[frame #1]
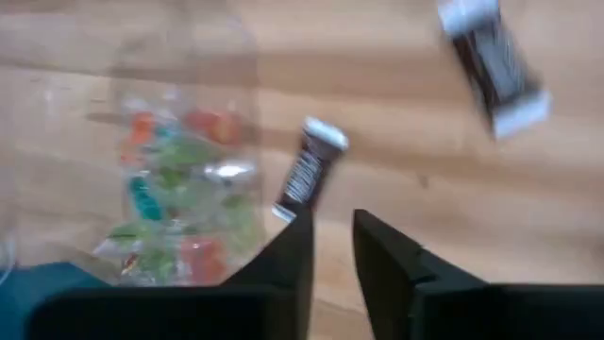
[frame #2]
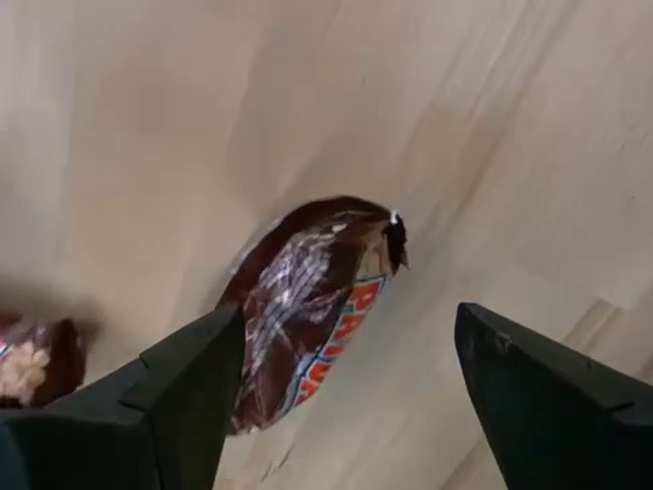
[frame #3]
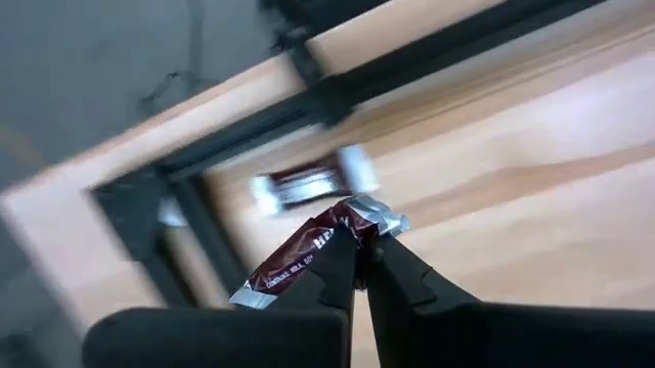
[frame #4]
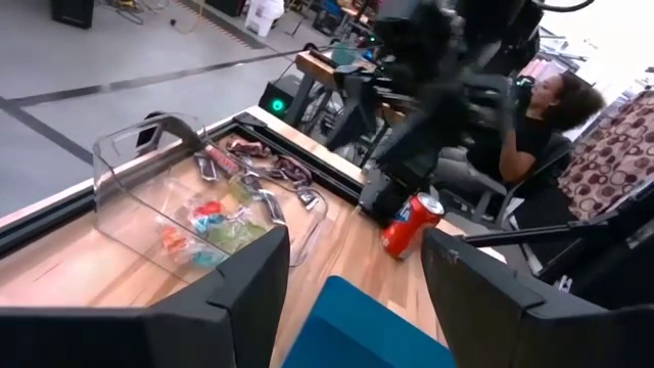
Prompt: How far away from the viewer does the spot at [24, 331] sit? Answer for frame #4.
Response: Roughly 35 mm

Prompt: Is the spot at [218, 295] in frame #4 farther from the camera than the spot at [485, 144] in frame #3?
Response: No

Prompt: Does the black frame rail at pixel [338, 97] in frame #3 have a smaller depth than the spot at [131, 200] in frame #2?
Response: No

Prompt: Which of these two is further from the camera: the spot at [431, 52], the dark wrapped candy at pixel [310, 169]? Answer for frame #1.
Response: The dark wrapped candy at pixel [310, 169]

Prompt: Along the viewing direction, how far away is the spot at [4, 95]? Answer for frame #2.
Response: Roughly 122 mm

